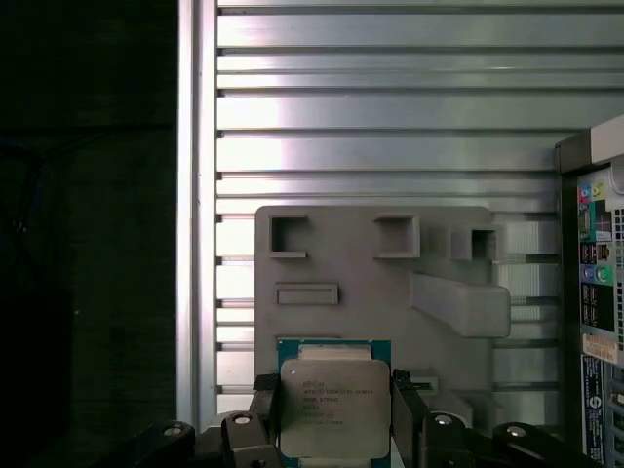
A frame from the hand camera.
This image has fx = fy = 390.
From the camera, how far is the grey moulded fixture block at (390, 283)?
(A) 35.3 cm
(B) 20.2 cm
A
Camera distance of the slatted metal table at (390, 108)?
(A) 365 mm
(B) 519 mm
A
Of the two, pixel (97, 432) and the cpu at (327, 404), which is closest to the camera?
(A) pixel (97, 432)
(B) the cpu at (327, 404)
B
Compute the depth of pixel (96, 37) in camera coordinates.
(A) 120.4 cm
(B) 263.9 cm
A
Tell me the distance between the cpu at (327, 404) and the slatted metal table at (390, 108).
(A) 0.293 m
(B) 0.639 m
A
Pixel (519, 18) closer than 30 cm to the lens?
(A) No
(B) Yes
A
